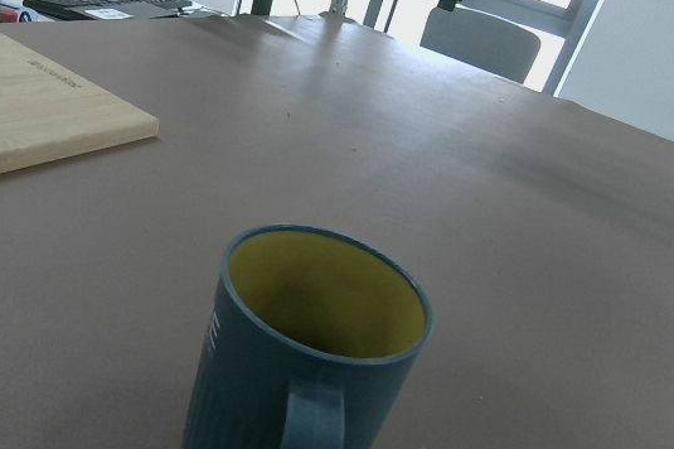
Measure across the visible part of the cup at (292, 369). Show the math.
Actual size ≈ 7.3 cm
Edges: (201, 349), (397, 393)
Size in pixels = √((397 - 201)² + (393 - 349)²) = 201 px
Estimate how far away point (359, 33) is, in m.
1.305
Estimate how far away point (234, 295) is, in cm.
19.8
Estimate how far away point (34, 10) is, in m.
1.141
